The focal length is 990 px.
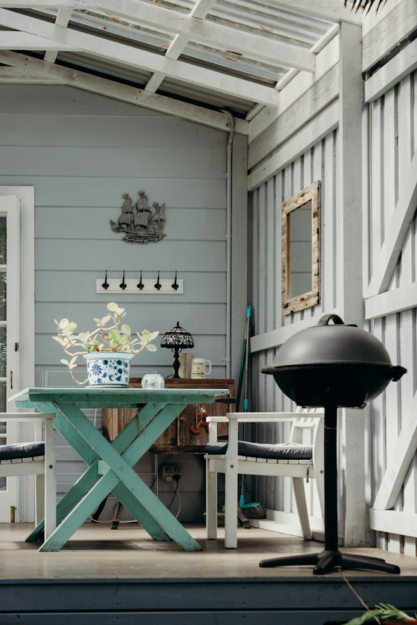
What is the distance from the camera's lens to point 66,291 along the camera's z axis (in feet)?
23.2

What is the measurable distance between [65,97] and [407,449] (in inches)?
157

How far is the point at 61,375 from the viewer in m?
6.97

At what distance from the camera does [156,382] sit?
519 centimetres

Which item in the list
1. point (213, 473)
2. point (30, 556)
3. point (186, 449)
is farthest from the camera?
point (186, 449)

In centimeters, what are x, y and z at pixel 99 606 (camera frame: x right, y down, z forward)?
(-40, 108, 362)

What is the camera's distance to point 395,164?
491cm

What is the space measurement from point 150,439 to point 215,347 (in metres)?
2.56

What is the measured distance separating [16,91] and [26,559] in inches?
158

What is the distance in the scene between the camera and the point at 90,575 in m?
3.73

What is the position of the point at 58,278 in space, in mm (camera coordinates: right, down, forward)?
(-1078, -242, 7076)

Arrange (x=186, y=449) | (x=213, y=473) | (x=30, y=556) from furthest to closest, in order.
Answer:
(x=186, y=449)
(x=213, y=473)
(x=30, y=556)

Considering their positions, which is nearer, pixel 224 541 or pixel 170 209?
pixel 224 541

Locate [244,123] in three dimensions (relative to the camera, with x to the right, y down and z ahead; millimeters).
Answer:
(270, -1402, 7336)

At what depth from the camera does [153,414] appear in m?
4.73

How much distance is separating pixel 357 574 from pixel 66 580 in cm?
115

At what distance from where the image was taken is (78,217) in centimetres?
713

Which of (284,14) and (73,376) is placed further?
(73,376)

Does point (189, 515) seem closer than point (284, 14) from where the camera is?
No

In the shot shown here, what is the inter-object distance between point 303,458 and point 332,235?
141 centimetres

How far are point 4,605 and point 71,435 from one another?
176 cm

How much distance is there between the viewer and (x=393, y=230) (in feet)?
15.7

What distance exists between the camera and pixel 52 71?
23.5ft
